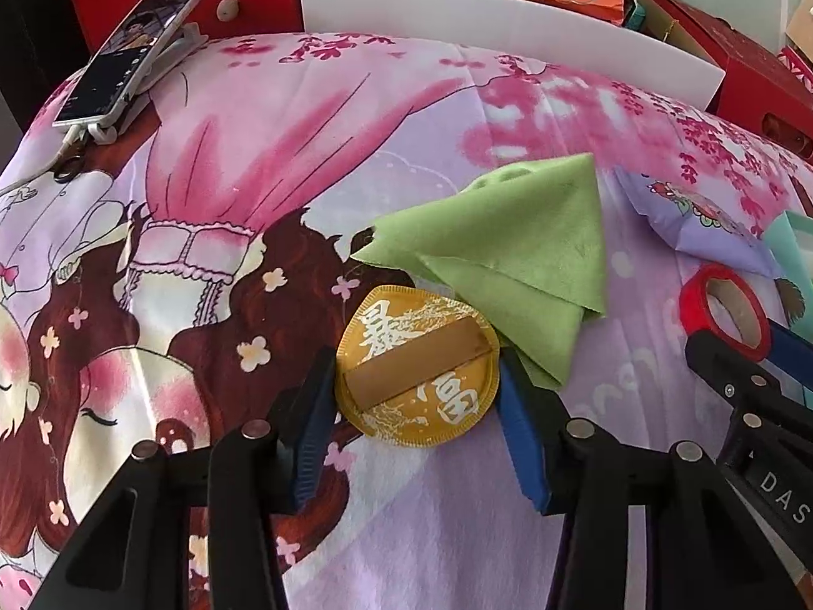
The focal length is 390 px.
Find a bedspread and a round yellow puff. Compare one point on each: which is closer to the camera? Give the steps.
Bedspread: pixel (152, 295), depth: about 13.5 cm
Round yellow puff: pixel (437, 411), depth: about 10.3 cm
Compare the depths: 10.3 < 13.5
Answer: round yellow puff
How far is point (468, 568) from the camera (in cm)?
9.2
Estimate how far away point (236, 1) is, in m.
0.274
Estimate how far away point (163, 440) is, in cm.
10.7
